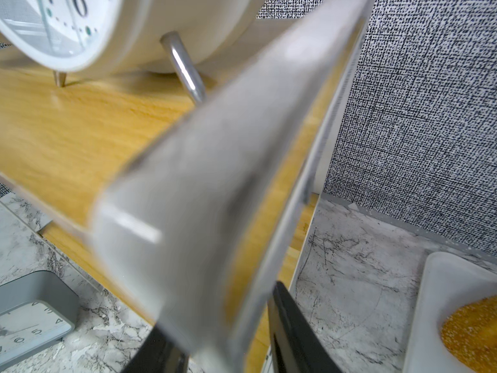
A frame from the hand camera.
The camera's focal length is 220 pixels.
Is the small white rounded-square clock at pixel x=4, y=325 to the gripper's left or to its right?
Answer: Easy: left.
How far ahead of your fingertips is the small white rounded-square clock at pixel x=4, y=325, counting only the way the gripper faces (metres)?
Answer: 0.10m ahead.
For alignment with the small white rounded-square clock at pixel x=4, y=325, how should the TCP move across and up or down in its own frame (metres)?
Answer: Go 0.29m left and 0.20m down.
